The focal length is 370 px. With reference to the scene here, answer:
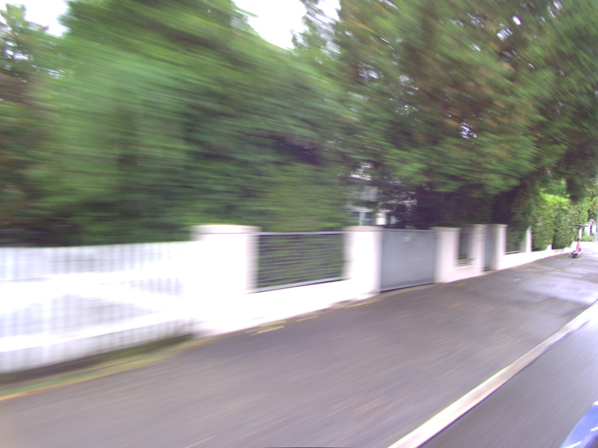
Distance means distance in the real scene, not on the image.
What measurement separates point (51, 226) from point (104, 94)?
26.1 feet

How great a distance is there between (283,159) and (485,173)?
10.8ft

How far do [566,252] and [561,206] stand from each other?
2860 mm

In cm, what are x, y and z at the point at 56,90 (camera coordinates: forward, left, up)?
(316, 204, 108)

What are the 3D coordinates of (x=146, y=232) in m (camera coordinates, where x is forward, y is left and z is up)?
(5.11, 2.08, -0.10)

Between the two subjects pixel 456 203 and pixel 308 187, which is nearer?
pixel 308 187

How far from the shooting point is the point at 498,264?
33.1ft

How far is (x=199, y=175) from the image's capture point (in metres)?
4.34

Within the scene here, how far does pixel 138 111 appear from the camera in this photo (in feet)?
10.7

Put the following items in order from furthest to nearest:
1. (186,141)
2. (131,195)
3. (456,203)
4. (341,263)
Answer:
(456,203)
(341,263)
(131,195)
(186,141)

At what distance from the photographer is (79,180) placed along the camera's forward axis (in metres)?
5.64

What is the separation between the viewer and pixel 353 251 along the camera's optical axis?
613cm

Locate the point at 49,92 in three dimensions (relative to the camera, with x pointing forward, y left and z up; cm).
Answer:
(314, 208, 106)

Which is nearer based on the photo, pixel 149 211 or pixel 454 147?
pixel 149 211

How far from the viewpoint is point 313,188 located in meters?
5.48

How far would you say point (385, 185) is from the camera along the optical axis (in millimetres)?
6713

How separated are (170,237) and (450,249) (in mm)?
5915

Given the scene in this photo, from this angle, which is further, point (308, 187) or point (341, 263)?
point (341, 263)

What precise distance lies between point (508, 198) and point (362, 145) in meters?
6.79

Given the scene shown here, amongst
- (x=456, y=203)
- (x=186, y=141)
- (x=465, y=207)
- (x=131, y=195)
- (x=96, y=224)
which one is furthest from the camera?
(x=456, y=203)

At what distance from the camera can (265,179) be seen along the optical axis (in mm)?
4841

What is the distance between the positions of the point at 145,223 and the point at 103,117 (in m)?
1.82

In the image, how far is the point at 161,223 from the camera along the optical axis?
16.5 ft
